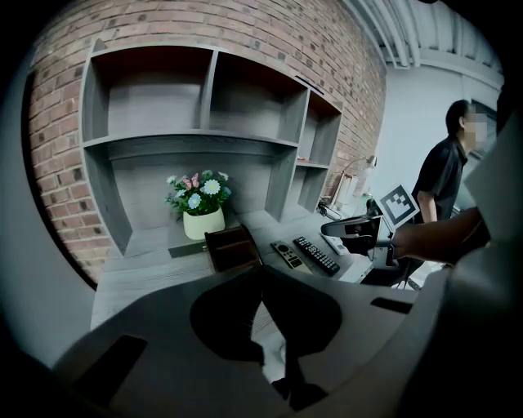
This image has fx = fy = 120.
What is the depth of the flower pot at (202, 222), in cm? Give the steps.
True size ≈ 11.6 cm
Edges: (184, 227), (224, 222)
Size in the image = √((224 − 184)² + (227 − 222)²) = 40 px
Distance from the camera = focal length × true size ÷ size in the image = 120 × 11.6 ÷ 40 = 34.8 cm
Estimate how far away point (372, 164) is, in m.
0.53
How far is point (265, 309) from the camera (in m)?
0.24
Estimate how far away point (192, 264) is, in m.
0.31
